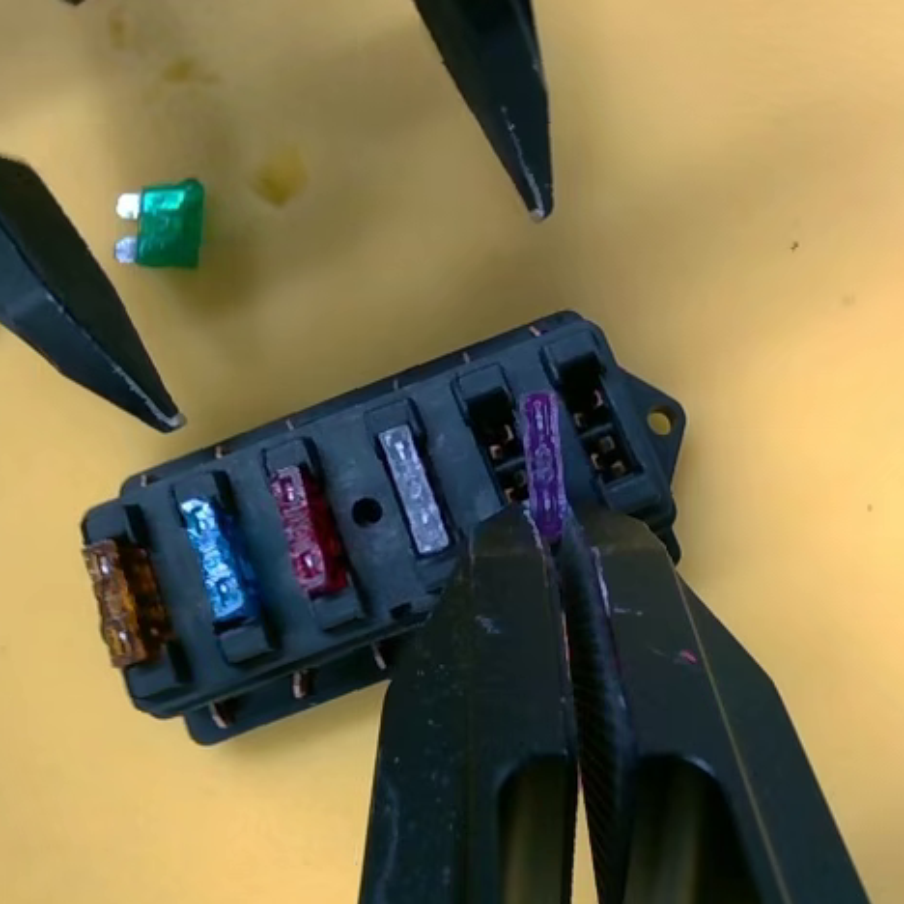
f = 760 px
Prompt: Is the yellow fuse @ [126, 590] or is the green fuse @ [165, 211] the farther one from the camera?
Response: Probably the green fuse.

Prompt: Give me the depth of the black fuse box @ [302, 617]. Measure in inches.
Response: Around 4.6 inches.

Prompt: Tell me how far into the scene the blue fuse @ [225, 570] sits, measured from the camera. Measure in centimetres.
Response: Roughly 11.2 centimetres.

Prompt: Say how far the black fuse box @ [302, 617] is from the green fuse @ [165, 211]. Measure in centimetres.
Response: The distance is about 9.1 centimetres.

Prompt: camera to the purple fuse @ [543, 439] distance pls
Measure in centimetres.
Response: Its depth is about 11.0 centimetres.

